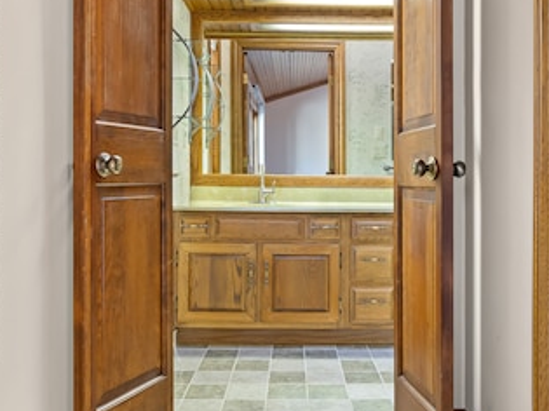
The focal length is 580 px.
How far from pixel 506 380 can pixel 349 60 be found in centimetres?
284

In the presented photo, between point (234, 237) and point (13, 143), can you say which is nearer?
point (13, 143)

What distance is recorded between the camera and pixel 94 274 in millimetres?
1789

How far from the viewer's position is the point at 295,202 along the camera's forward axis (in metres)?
4.13

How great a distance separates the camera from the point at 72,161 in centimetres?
179

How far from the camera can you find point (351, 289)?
11.6ft

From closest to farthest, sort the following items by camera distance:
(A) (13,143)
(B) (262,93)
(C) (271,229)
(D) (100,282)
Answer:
(A) (13,143) < (D) (100,282) < (C) (271,229) < (B) (262,93)

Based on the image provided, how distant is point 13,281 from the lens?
1.48 metres

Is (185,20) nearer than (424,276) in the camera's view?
No

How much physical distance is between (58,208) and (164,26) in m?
0.84

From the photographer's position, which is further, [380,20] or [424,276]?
[380,20]

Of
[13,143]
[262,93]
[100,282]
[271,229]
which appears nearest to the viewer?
[13,143]

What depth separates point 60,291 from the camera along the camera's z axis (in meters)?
1.74

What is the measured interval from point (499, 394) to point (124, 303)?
1.25 meters

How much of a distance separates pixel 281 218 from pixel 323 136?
919mm

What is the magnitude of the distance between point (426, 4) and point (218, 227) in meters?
2.04

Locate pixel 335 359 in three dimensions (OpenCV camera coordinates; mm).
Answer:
(352, 881, 3315)

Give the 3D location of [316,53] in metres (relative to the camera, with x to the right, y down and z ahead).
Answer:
(0.30, -1.10, 4.13)

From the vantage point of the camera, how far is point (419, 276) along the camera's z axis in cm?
192

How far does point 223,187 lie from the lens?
4152mm

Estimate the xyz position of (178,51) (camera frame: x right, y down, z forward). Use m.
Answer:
(-0.66, -1.07, 4.00)

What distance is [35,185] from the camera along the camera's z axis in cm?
159

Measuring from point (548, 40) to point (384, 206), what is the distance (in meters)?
2.19
